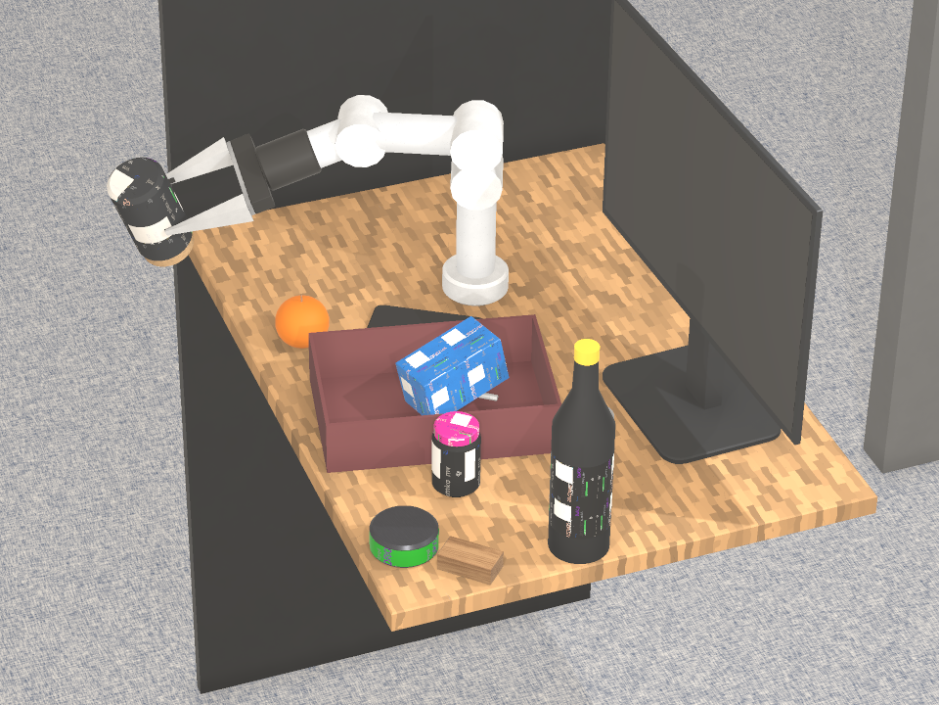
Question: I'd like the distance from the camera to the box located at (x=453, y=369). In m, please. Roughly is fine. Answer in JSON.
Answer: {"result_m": 3.8}

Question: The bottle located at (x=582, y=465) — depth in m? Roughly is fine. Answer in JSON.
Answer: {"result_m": 3.6}

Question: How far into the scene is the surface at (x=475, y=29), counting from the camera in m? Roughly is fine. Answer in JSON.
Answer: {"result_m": 4.3}

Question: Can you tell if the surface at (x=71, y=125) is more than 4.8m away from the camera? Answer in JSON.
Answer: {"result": true}

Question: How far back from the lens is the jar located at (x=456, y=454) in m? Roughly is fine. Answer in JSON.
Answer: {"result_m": 3.7}

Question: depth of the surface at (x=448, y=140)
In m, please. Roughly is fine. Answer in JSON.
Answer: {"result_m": 4.0}

